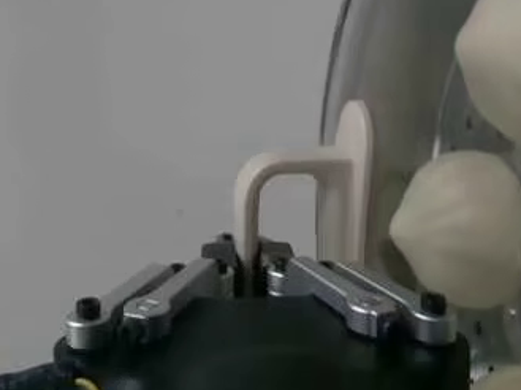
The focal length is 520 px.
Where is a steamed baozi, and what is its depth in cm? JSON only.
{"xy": [460, 221], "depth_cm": 23.3}
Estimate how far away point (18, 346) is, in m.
0.550
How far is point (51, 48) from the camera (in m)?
0.518
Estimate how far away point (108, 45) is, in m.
0.519
